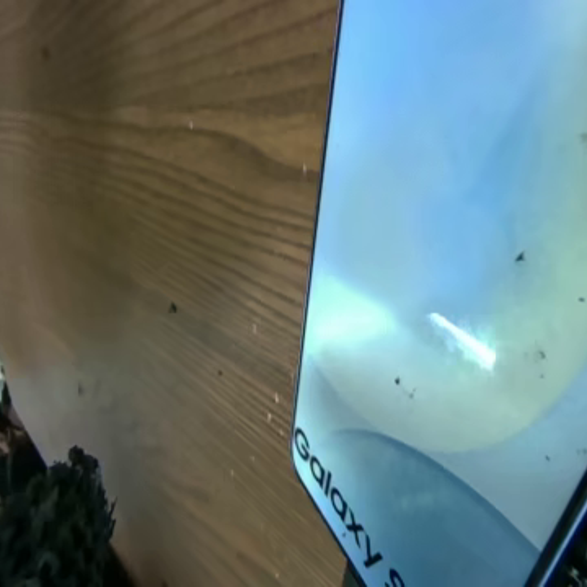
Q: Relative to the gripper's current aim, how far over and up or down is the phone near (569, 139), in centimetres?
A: 3 centimetres right, 6 centimetres up
